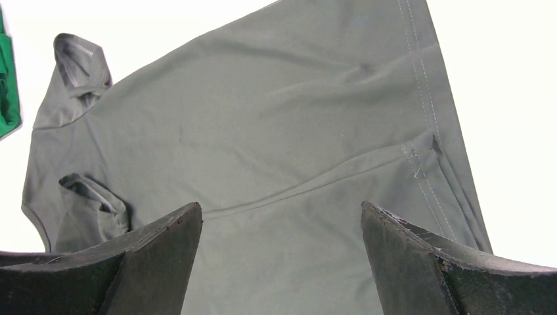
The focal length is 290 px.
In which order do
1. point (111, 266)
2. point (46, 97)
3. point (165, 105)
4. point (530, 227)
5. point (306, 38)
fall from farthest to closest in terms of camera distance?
point (46, 97) → point (165, 105) → point (306, 38) → point (530, 227) → point (111, 266)

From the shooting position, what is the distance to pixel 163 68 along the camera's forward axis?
13.66 inches

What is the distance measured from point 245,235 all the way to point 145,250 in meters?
0.21

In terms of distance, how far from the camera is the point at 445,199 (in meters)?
0.22

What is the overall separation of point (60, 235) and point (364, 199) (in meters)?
0.46

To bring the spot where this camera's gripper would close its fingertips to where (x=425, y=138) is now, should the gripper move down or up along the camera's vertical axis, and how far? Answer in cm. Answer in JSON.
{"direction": "up", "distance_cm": 4.5}

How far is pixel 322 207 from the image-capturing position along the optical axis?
0.26 meters

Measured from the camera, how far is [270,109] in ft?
0.94

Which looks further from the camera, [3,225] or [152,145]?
[3,225]

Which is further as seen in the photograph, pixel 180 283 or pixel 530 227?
pixel 530 227

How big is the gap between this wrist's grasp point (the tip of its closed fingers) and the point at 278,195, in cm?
13.2

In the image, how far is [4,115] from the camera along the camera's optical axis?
466 mm

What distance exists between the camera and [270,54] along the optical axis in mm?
287

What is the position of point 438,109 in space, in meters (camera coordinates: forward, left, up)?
(0.224, -0.122, 0.041)

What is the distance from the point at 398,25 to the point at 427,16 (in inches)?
0.87

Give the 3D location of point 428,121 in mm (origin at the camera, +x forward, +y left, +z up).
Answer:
(227, -116, 32)

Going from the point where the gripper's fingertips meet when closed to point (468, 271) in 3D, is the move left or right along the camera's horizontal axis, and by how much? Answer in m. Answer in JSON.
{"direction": "right", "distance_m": 0.043}

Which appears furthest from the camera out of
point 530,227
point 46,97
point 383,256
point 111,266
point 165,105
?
point 46,97

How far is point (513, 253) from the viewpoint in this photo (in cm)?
20.3

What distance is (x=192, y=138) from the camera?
1.070ft

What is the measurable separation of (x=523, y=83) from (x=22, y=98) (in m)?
0.68

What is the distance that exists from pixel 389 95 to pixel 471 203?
0.11m

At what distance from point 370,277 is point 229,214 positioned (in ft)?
0.49

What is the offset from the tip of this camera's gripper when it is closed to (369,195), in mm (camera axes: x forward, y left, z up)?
(96, -75, -3)

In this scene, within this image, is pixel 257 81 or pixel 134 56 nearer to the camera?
pixel 257 81

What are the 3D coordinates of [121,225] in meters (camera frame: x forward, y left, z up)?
(0.367, 0.211, -0.083)

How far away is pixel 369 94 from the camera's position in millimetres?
246
